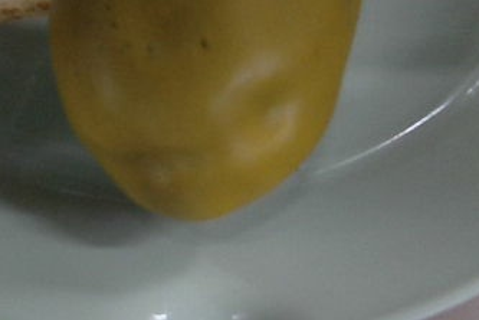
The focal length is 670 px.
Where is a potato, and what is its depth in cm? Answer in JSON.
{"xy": [207, 32], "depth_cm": 11.7}
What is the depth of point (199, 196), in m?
0.134
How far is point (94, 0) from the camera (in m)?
0.121
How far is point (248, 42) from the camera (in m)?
0.119
